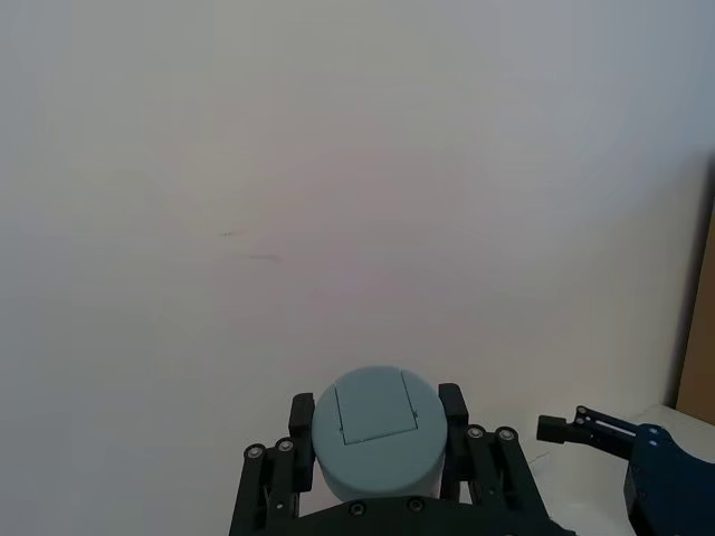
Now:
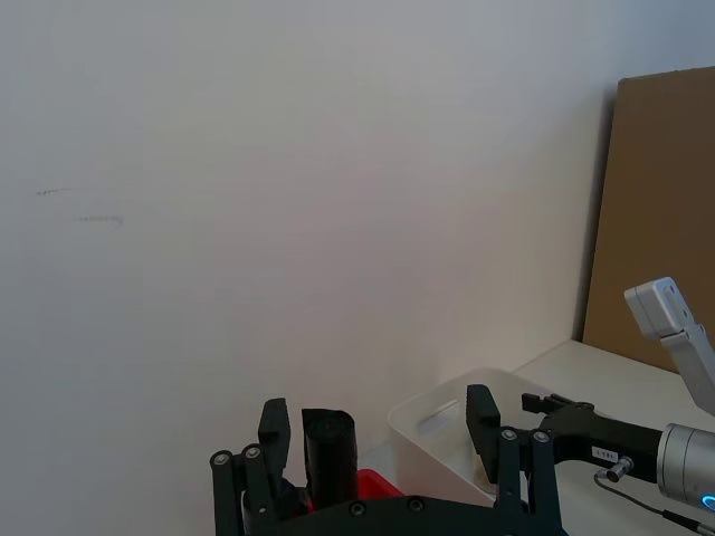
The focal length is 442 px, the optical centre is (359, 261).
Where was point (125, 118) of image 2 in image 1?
[290, 177]
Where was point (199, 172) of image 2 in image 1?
[339, 223]
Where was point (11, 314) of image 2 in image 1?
[187, 332]
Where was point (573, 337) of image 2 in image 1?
[665, 403]
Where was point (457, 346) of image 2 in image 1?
[544, 402]
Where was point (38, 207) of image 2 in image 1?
[218, 246]
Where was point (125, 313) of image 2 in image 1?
[268, 339]
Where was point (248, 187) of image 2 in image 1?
[376, 237]
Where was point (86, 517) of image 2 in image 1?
[215, 517]
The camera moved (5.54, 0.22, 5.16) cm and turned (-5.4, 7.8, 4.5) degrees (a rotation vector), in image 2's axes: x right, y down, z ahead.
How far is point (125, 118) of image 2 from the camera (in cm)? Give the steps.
Same point in image 1: (290, 177)
Lens distortion: small
With the camera's turn undone = (290, 177) rotated by (5.4, -7.8, -4.5) degrees = (216, 138)
Disparity in x = 216 - 125 = 91 px
Pixels from centre = 216 - 359 = -143 px
Depth = (focal length × move right - pixels from centre × move ahead) / disparity = (442 × 5.54 - (-143) × 5.16) / 91 = (2448.68 - (-737.88)) / 91 = 3186.56 / 91 = 35.0 cm
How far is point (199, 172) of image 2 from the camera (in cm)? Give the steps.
Same point in image 1: (339, 223)
Lens distortion: small
With the camera's turn undone = (339, 223) rotated by (5.4, -7.8, -4.5) degrees = (273, 184)
Disparity in x = 273 - 199 = 74 px
Pixels from centre = 273 - 359 = -86 px
Depth = (focal length × move right - pixels from centre × move ahead) / disparity = (442 × 5.54 - (-86) × 5.16) / 74 = (2448.68 - (-443.76)) / 74 = 2892.44 / 74 = 39.1 cm
